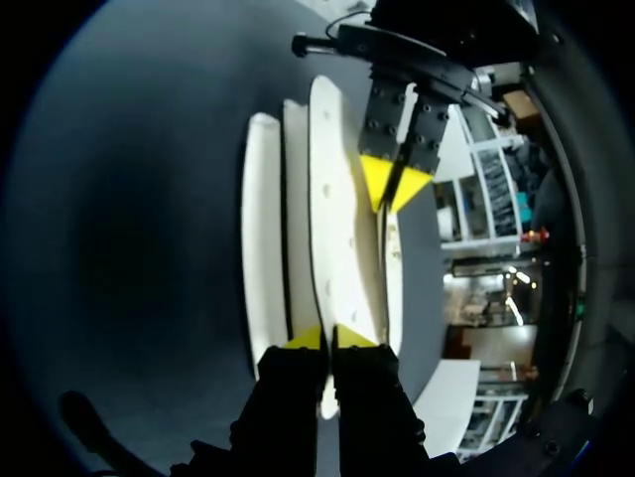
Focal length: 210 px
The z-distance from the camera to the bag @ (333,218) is 12.2 cm.
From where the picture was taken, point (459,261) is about 234.2 cm away.
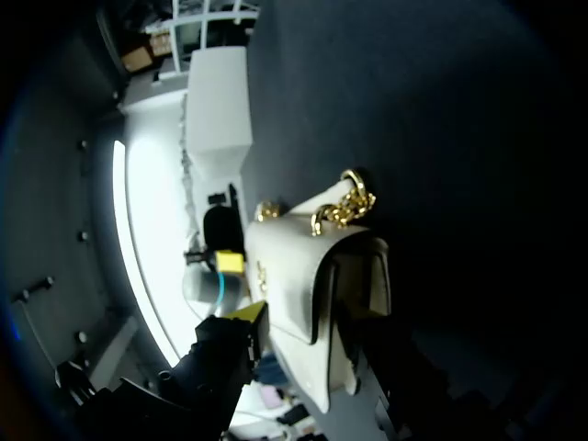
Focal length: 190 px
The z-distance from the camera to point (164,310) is 217.6 cm.
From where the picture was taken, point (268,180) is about 31.4 cm away.
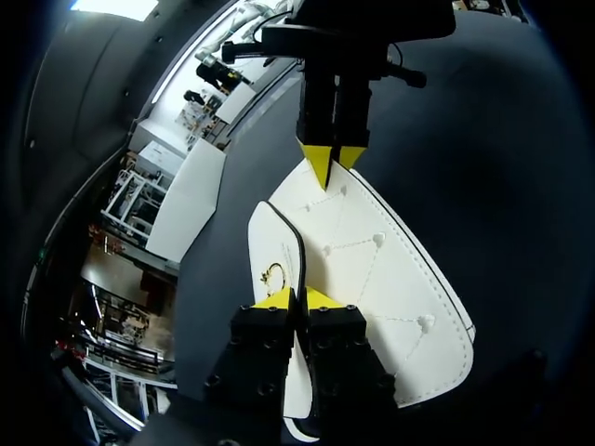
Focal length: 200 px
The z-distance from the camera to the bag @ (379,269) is 9.5 cm.
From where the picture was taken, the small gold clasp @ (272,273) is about 15.1 cm away.
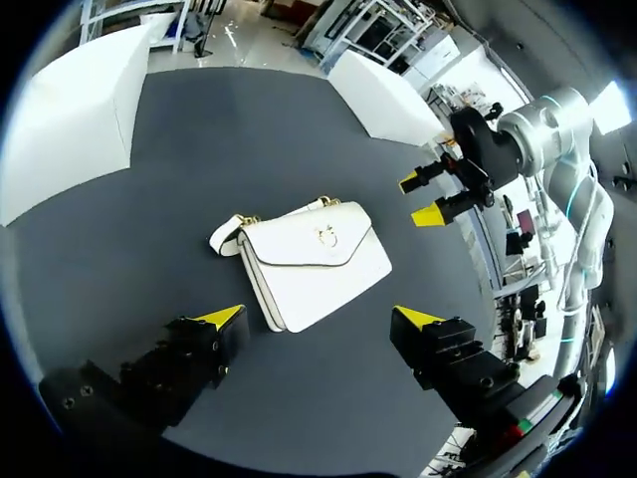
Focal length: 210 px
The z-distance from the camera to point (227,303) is 24.1 cm.
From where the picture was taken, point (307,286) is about 24.0 cm away.
